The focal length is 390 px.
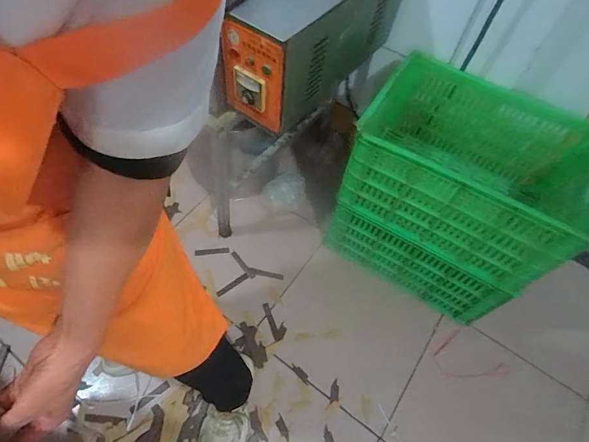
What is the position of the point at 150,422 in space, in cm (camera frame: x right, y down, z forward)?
(-35.6, 49.3, 95.2)

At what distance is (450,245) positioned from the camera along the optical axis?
95.5cm

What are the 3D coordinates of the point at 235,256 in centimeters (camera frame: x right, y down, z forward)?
(-18.6, 10.9, 121.0)

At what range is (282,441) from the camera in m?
0.963

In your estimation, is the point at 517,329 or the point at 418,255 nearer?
the point at 418,255

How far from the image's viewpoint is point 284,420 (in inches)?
38.95

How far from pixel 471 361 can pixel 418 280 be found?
0.263m

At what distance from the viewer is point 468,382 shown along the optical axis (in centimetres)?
110.3

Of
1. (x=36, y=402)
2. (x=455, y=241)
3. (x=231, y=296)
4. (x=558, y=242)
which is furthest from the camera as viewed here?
(x=231, y=296)

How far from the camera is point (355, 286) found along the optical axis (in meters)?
1.207

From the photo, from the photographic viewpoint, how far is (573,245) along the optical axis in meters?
0.769

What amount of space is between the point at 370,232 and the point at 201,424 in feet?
2.148

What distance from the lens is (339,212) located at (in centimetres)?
108.6

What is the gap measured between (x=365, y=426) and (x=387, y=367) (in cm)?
16.0

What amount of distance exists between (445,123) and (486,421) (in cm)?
80.4

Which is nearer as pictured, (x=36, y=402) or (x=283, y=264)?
(x=36, y=402)

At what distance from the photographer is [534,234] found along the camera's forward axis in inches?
31.52

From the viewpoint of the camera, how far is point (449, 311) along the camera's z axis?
1.162 meters

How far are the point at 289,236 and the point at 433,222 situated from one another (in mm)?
465

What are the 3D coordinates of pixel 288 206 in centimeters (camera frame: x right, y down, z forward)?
(-2.1, -4.9, 127.7)

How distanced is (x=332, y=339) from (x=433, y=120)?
678 mm

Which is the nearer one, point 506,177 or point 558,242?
point 558,242

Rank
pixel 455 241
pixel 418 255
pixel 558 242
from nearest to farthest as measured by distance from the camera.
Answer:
pixel 558 242, pixel 455 241, pixel 418 255
